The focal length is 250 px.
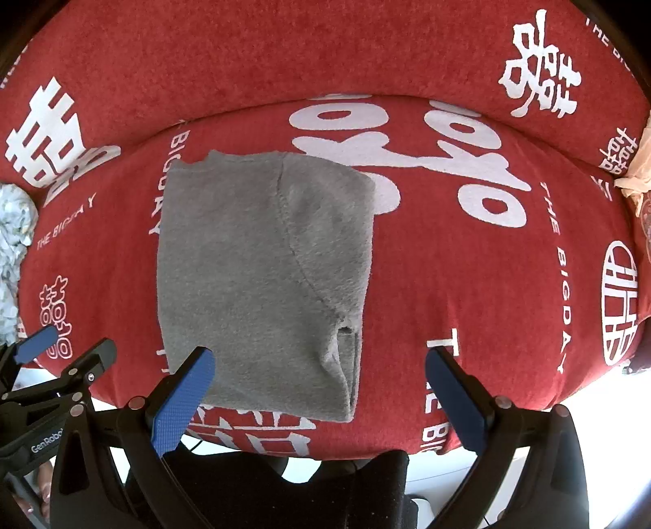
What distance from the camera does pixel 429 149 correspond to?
29.4 centimetres

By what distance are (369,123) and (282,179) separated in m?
0.170

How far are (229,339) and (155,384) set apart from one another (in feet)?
0.612

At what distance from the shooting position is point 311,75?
0.835 ft

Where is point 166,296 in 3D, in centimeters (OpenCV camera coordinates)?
(-16.3, 2.1, 23.1)

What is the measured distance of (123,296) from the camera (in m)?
0.299

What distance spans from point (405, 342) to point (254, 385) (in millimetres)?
164

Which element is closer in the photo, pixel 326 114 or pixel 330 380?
pixel 330 380

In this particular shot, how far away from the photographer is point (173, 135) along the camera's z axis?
33.5 cm

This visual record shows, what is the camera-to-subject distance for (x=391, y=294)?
0.265 meters

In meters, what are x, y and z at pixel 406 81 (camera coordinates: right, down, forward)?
(0.120, -0.271, 0.254)

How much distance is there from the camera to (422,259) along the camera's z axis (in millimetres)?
268

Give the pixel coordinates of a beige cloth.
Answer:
[639,179]

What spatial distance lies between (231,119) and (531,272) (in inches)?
20.01

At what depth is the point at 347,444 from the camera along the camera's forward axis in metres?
0.269

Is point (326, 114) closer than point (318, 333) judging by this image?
No

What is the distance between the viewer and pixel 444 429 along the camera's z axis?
25.3 centimetres
